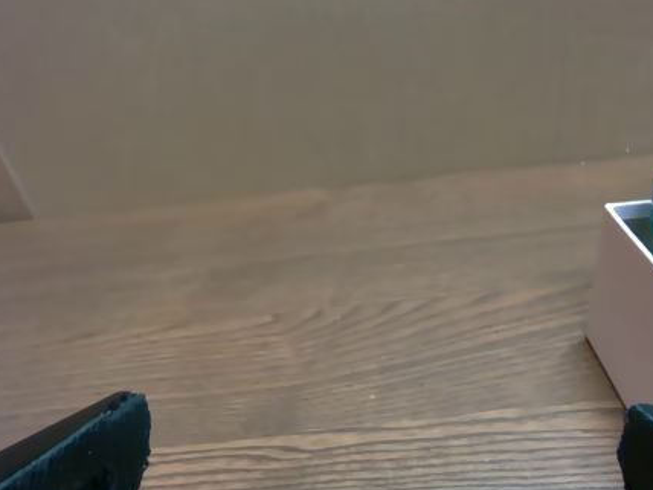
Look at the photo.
[request] Report the depth value at the brown cardboard wall @ (x=321, y=77).
A. 32.9cm
B. 152.3cm
C. 54.9cm
D. 91.4cm
[reply] C
[request] Work out how far pixel (x=93, y=370) is from the camera's viewpoint.
A. 38.9cm
B. 79.0cm
C. 160.5cm
[reply] A
[request] Pixel (x=469, y=8) is how far from the brown cardboard wall @ (x=321, y=77)?
A. 8.6cm
B. 17.2cm
[reply] B
[request] What's the distance from my viewpoint to pixel (x=215, y=164)?
A. 12.6cm
B. 36.0cm
C. 21.3cm
D. 60.8cm
[reply] D
[request] i need the depth for pixel (x=164, y=35)
A. 27.7cm
B. 14.3cm
C. 53.7cm
[reply] C
